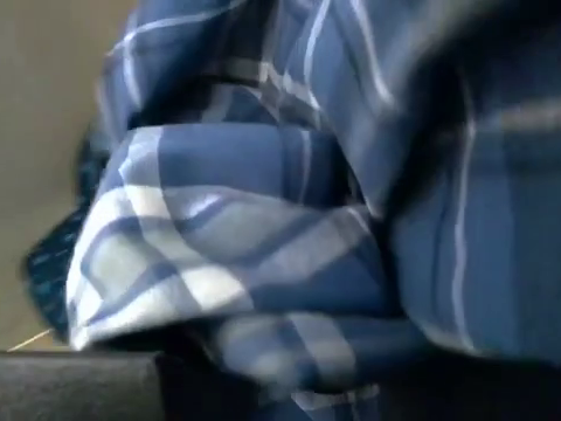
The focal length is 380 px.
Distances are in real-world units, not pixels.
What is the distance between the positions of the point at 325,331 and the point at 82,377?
0.134 feet

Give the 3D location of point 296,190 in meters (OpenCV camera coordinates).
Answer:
(0.003, -0.004, 0.078)

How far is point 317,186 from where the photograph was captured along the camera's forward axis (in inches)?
3.14

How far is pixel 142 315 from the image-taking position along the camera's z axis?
2.53 inches

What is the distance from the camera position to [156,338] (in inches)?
2.51

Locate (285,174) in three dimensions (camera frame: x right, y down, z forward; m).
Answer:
(0.001, -0.007, 0.078)

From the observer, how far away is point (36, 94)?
6.37 inches

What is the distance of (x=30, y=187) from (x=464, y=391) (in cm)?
19.0

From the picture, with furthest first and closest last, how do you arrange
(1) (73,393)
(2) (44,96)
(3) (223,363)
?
(2) (44,96)
(3) (223,363)
(1) (73,393)

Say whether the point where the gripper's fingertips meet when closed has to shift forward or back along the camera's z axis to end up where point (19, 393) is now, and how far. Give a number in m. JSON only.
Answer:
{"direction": "back", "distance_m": 0.075}

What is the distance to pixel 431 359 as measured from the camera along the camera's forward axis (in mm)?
64

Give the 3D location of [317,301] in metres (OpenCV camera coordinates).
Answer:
(0.007, 0.016, 0.068)

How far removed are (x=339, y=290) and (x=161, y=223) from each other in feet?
0.120

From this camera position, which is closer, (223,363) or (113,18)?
(223,363)

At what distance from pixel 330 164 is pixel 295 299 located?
0.100ft

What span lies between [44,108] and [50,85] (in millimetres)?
10

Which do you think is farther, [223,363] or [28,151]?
[28,151]

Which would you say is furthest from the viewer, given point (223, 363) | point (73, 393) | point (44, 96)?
point (44, 96)

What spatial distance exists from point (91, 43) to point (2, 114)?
0.048 meters

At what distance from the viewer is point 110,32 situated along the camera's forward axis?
0.554 ft

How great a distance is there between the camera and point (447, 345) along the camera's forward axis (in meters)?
0.060

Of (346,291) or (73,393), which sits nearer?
(73,393)

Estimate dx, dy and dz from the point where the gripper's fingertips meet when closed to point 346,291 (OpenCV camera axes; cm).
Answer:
(0.2, -0.5, -4.0)

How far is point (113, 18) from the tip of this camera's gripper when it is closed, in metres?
0.148

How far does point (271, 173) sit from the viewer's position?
7.8 centimetres

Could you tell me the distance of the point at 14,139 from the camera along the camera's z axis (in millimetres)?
163
